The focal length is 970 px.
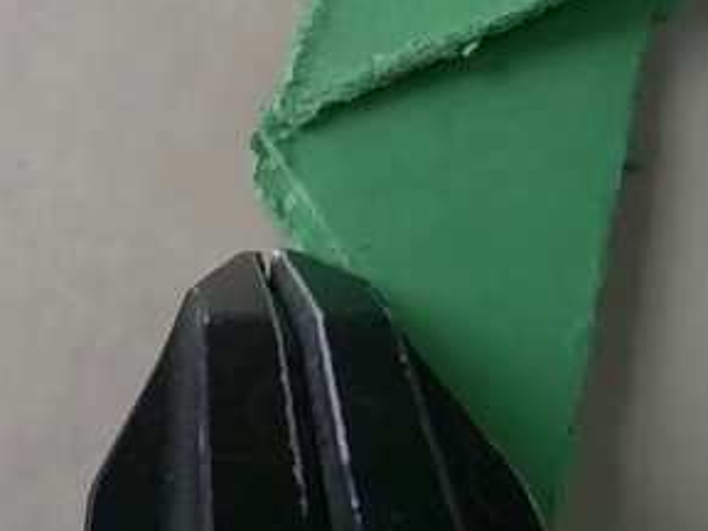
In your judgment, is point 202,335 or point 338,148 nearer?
point 202,335

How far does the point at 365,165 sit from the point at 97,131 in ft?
0.10

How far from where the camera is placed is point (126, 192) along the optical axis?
10.6cm

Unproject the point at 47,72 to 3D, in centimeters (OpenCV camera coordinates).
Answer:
(-3.6, -2.3, 10.9)

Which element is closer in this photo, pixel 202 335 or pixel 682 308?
pixel 202 335

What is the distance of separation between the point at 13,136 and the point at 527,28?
59 millimetres

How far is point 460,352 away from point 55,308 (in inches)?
1.67

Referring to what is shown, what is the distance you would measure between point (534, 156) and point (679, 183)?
0.02 meters

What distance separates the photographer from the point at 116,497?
65 mm

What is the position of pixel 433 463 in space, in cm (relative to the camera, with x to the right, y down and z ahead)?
(0.5, 1.3, 6.9)

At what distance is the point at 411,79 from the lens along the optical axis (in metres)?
0.11

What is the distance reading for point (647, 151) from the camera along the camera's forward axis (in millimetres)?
111

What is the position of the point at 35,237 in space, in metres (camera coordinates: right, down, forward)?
(-0.035, -0.003, 0.104)

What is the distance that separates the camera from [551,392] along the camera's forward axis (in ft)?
0.32

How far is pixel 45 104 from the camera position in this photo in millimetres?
108

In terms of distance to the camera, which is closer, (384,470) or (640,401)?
(384,470)

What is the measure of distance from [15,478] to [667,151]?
0.08 m

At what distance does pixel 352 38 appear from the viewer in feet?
0.34

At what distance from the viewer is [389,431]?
7.0 cm

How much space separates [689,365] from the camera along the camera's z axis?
104 mm
